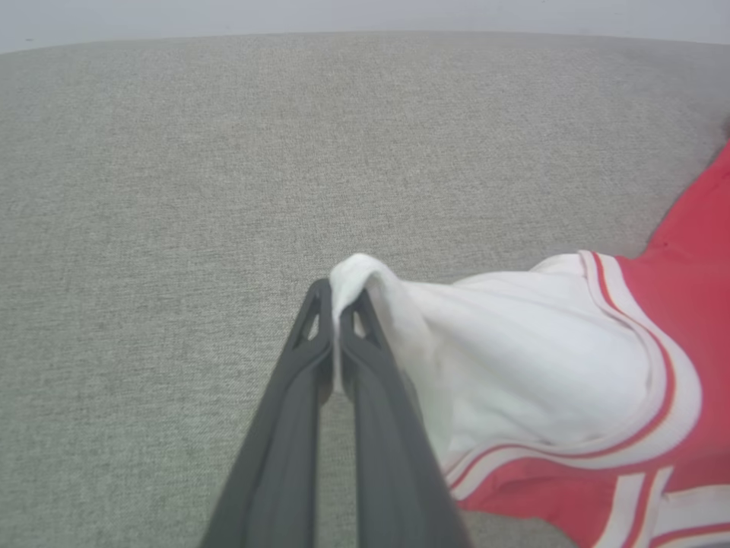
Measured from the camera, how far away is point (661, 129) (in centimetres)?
28.2

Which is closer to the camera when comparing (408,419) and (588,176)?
(408,419)

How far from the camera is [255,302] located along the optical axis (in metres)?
0.179

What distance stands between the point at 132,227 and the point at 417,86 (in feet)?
0.762

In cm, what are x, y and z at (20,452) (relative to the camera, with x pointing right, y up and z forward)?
(-13.7, -7.1, 14.0)

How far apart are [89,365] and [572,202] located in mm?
272

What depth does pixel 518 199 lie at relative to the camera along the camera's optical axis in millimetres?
226

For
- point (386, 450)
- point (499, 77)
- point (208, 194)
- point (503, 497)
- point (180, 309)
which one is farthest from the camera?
point (499, 77)

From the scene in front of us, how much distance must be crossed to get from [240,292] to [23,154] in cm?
19.1

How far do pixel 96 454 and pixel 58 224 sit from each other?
128 millimetres

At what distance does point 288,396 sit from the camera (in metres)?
0.068

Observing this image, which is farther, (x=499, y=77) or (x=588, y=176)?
(x=499, y=77)

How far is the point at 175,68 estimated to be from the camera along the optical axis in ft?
0.986

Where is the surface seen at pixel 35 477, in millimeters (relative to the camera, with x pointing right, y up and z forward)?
(-128, -79, 137)

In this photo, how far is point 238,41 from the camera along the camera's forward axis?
329mm

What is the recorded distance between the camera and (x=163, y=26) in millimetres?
497

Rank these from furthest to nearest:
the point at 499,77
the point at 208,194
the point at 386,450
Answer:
the point at 499,77, the point at 208,194, the point at 386,450

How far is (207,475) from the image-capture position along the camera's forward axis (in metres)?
0.144

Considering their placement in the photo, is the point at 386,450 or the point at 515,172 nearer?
the point at 386,450

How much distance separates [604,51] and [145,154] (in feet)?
1.401

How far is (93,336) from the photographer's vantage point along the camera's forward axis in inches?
6.47

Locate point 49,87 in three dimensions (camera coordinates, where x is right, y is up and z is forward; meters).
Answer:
(-0.256, 0.151, 0.280)

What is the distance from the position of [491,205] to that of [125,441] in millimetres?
217
